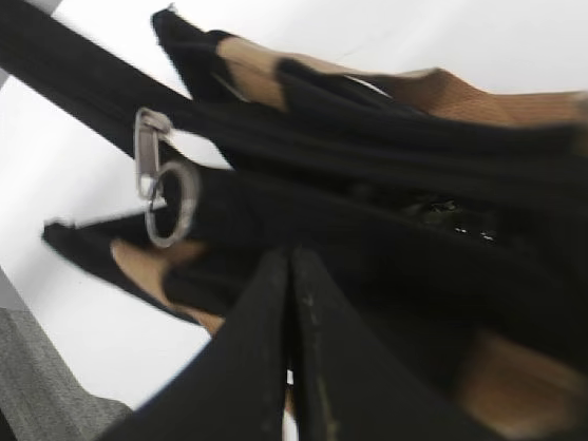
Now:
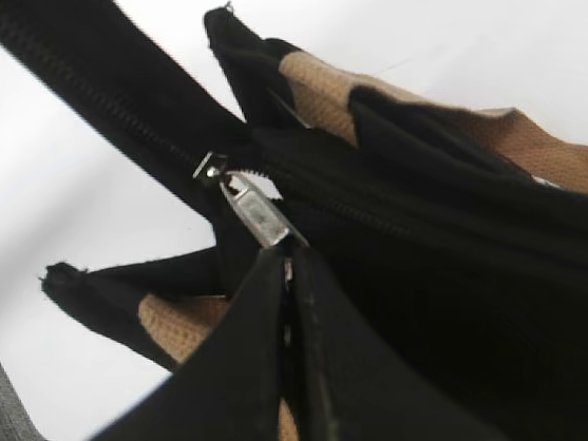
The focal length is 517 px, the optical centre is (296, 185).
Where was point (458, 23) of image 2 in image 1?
[399, 8]
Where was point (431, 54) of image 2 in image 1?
[379, 37]
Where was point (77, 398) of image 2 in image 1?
[116, 361]
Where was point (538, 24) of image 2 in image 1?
[463, 0]
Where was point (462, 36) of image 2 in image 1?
[403, 18]
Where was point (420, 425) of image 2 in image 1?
on the gripper
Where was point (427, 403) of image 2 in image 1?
on the gripper
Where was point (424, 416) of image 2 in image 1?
on the gripper
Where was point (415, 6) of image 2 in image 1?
out of view
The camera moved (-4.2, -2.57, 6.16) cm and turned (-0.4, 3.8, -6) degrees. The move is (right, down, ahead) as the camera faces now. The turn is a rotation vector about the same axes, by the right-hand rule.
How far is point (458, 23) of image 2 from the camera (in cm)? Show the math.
In image 1: (399, 8)
Lens distortion: small
Corrected for the turn = (399, 8) rotated by (0.4, -3.8, 6) degrees = (382, 16)
Disparity in x = 382 - 458 = -76 px
Pixels from centre = 382 - 296 = 86 px
Depth = (focal length * move right - pixels from centre * move ahead) / disparity = (517 * (-4.2) - 86 * 6.16) / (-76) = (-2171.4 - 529.76) / (-76) = -2701.16 / (-76) = 35.5 cm
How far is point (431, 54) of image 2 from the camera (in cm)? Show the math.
In image 1: (379, 37)
Lens distortion: small
Corrected for the turn = (379, 37) rotated by (0.4, -3.8, 6) degrees = (359, 42)
Disparity in x = 359 - 431 = -72 px
Pixels from centre = 359 - 296 = 63 px
Depth = (focal length * move right - pixels from centre * move ahead) / disparity = (517 * (-4.2) - 63 * 6.16) / (-72) = (-2171.4 - 388.08) / (-72) = -2559.48 / (-72) = 35.5 cm
